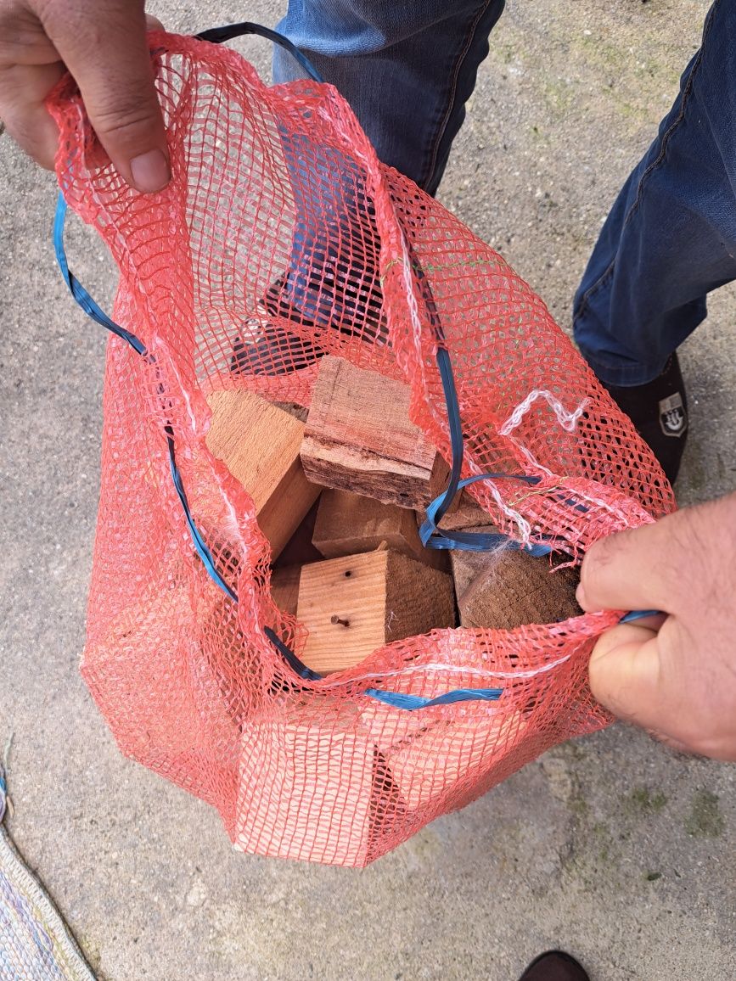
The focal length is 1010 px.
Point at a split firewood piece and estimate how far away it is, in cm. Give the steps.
Position in the image: (262, 459)
Edges: (228, 390), (295, 529)
Span in the image = √((295 − 228)² + (529 − 390)²) = 154 px
Actual span ≈ 10.5 cm
Depth = focal length × actual span / span in the image = 1010 × 10.5 / 154 = 68.9 cm
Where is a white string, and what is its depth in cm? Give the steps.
Position in the image: (553, 404)
Edges: (507, 419), (585, 407)
Span in the image = √((585 − 507)² + (419 − 407)²) = 79 px
Actual span ≈ 4.7 cm
Depth = focal length × actual span / span in the image = 1010 × 4.7 / 79 = 60.1 cm
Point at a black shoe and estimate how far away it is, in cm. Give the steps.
Position in the image: (659, 414)
Edges: (649, 382), (673, 483)
Span in the image = √((673 − 649)² + (483 − 382)²) = 104 px
Actual span ≈ 9.0 cm
Depth = focal length × actual span / span in the image = 1010 × 9.0 / 104 = 87.4 cm
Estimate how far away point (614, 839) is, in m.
0.835
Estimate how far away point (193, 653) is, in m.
0.639
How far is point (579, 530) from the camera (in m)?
0.585
